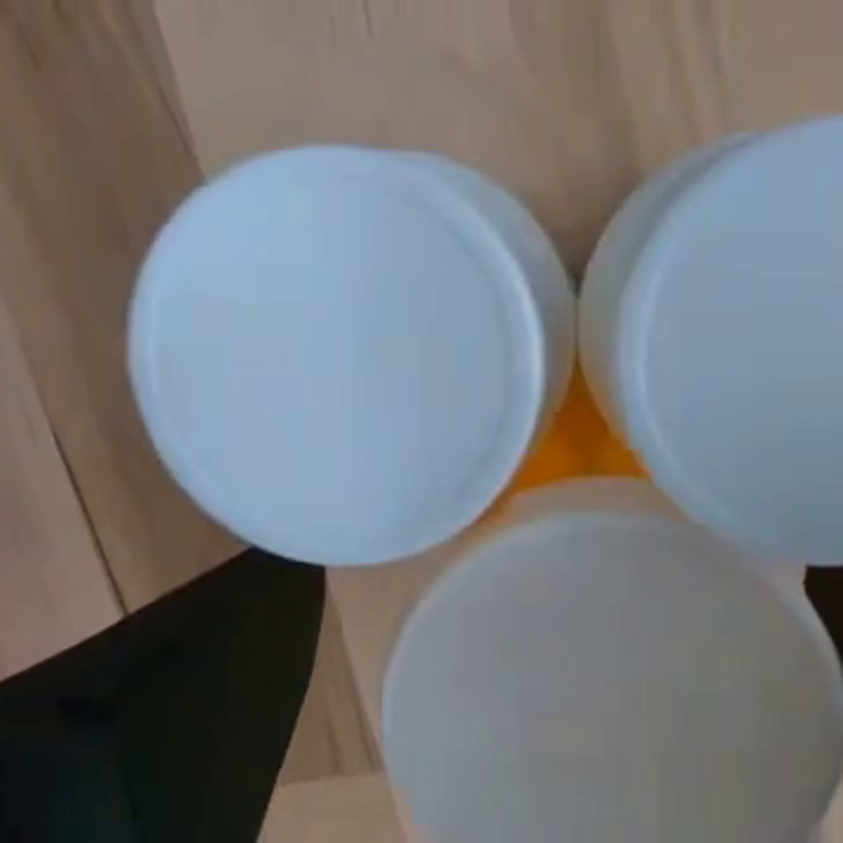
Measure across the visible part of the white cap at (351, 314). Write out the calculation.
Actual size ≈ 3.4 cm
Edge pixels: (351, 148), (351, 563)
Size in the image = 563 - 148 = 415 px
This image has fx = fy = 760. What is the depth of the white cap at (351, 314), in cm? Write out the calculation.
Distance from the camera = focal length · actual size / size in the image = 760 · 3.4 / 415 = 6.2 cm
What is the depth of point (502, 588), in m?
0.069
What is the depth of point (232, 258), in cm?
6.1
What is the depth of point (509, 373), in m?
0.061
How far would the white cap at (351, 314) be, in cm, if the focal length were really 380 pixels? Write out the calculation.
Distance from the camera = focal length · actual size / size in the image = 380 · 3.4 / 415 = 3.1 cm
